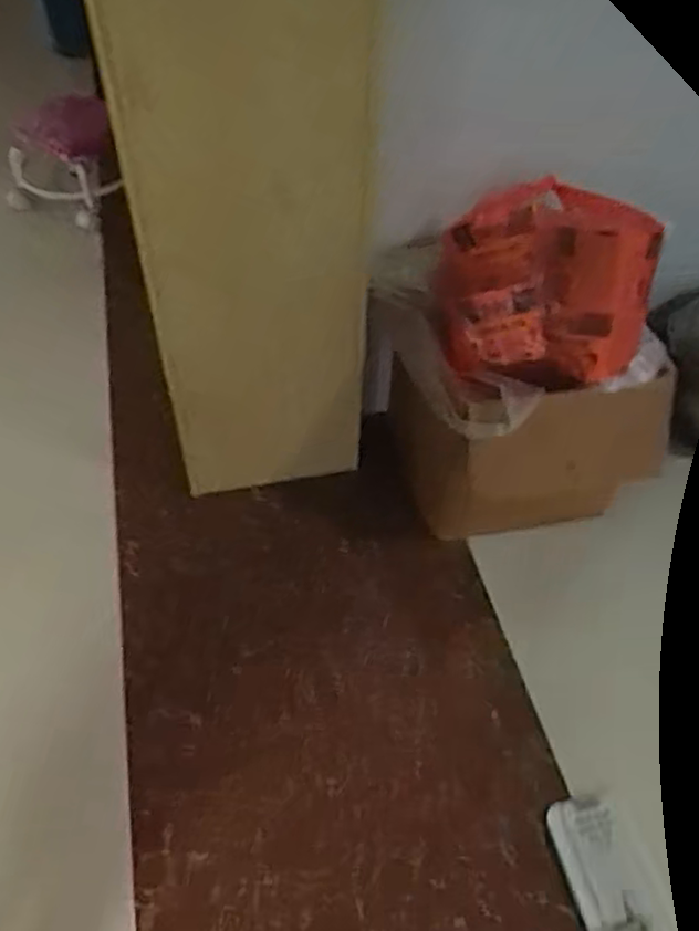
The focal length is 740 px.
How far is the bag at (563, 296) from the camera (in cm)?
101.4
